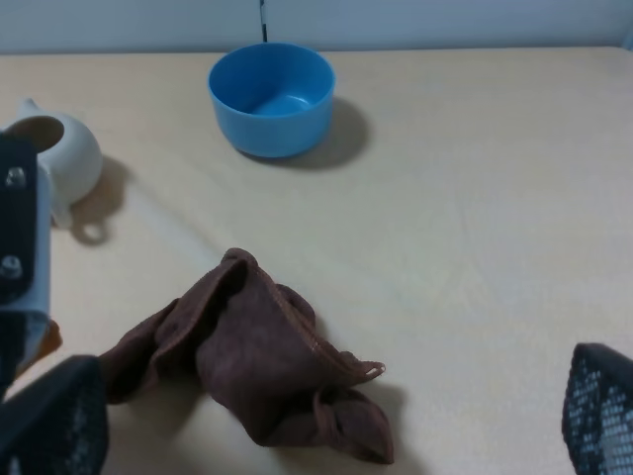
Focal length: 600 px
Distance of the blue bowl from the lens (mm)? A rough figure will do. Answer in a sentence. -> Measured from the camera, the blue bowl is 615 mm away.
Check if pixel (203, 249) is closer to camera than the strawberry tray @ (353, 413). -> This photo doesn't show any strawberry tray.
